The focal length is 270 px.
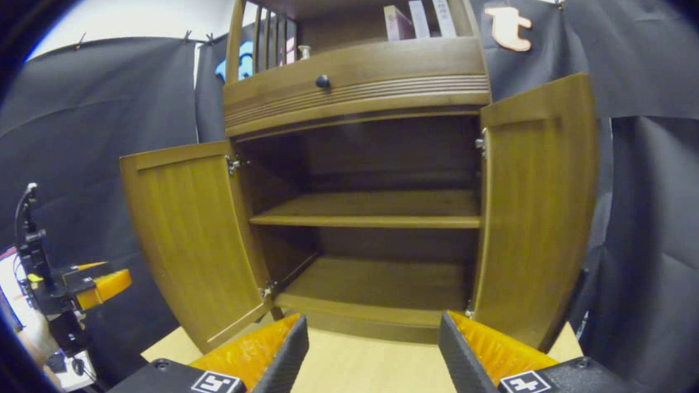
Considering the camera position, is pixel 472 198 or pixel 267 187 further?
pixel 267 187

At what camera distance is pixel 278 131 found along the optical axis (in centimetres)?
52.6

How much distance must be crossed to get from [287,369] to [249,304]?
2.046 ft

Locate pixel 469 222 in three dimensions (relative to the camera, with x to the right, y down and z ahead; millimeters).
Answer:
(212, 50, 426)

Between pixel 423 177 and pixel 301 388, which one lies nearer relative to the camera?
pixel 301 388

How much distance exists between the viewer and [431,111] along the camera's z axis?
15.99 inches

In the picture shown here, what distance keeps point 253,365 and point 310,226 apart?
0.863 metres

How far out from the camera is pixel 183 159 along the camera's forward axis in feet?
1.585

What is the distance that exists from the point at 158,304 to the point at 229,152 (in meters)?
1.076

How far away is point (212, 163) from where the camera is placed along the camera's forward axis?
21.48 inches

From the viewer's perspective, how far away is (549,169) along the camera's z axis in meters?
0.187

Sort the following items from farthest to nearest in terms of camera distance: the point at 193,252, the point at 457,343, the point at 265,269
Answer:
the point at 265,269 → the point at 193,252 → the point at 457,343

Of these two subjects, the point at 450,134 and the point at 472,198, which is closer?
the point at 472,198

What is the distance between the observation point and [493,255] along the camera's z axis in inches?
14.33

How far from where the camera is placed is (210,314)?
509 millimetres

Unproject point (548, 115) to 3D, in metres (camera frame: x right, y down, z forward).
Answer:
(0.172, -0.087, 0.173)

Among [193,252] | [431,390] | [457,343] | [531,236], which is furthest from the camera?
[193,252]

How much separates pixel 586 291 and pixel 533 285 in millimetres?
1039

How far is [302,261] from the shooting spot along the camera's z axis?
2.849 feet

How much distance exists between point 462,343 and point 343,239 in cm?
84.5

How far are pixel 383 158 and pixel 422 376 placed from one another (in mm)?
703

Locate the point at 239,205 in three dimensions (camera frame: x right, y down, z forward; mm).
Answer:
(-275, 23, 616)

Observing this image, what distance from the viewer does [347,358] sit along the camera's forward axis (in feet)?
1.704
